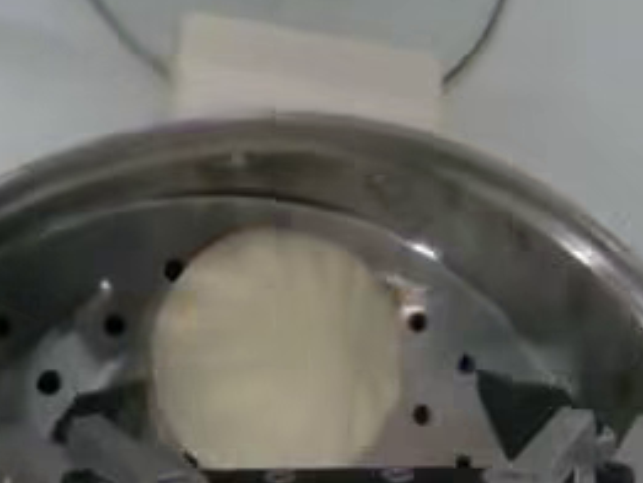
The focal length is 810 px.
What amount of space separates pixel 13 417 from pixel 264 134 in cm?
11.1

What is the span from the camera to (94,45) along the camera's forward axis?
40.5 cm

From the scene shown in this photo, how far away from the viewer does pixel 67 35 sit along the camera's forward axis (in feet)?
1.315

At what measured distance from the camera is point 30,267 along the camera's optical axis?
0.234m

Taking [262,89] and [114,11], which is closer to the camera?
[262,89]

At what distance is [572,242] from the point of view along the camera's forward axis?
0.735 feet

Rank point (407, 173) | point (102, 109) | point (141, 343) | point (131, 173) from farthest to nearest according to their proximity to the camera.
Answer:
point (102, 109)
point (141, 343)
point (407, 173)
point (131, 173)

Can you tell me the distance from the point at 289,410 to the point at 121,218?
0.077 metres

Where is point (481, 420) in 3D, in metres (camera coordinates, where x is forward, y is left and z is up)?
(0.281, -0.054, -0.060)

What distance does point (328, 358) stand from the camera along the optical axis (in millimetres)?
248

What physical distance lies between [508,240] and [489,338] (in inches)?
2.26

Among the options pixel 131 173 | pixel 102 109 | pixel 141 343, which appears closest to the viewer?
pixel 131 173

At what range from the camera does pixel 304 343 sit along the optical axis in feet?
0.809

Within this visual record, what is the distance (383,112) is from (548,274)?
0.068 metres

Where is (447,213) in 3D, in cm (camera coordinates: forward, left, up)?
(24.7, -3.7, 0.9)

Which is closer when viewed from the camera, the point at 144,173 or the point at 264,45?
the point at 144,173

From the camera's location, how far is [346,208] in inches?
10.22

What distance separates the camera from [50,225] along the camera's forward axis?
23.8 cm

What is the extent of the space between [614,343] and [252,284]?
0.112 metres

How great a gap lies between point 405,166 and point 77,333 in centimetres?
10.9

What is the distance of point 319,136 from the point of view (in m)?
0.198

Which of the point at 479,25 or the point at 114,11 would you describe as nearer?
the point at 114,11

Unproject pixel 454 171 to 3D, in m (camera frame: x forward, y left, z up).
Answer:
(0.211, -0.034, 0.018)
